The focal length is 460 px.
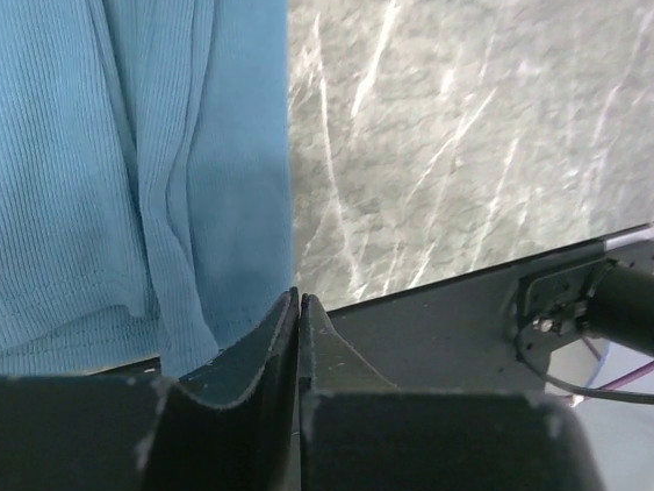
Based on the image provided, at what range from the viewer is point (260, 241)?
0.678 ft

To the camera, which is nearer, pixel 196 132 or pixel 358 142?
pixel 196 132

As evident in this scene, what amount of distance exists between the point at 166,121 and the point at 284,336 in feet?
0.352

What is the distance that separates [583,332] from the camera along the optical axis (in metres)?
0.382

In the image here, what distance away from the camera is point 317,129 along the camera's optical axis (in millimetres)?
222

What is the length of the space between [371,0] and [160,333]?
0.600 ft

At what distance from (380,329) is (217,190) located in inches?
5.36

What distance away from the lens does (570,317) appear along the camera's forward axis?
36.5cm

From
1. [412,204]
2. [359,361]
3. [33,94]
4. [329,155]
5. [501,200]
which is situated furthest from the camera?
[501,200]

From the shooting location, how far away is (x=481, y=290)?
31.7cm

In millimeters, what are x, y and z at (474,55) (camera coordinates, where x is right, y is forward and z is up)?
(86, 266, 111)

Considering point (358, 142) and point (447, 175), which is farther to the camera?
point (447, 175)

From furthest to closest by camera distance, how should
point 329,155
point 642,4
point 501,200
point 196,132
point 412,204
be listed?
point 642,4 > point 501,200 > point 412,204 > point 329,155 > point 196,132

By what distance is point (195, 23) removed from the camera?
17.3 centimetres

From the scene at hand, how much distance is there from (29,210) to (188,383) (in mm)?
122

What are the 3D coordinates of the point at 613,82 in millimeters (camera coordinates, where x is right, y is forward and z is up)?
(219, 349, 125)

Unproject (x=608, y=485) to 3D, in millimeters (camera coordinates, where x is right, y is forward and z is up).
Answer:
(326, 526, -278)

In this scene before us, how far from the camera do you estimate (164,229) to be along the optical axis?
175 mm

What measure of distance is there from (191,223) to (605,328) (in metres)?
0.339

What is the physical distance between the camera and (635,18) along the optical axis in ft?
1.130

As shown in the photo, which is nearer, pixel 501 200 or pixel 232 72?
pixel 232 72

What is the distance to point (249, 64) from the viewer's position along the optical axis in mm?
188

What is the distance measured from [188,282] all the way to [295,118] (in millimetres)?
91
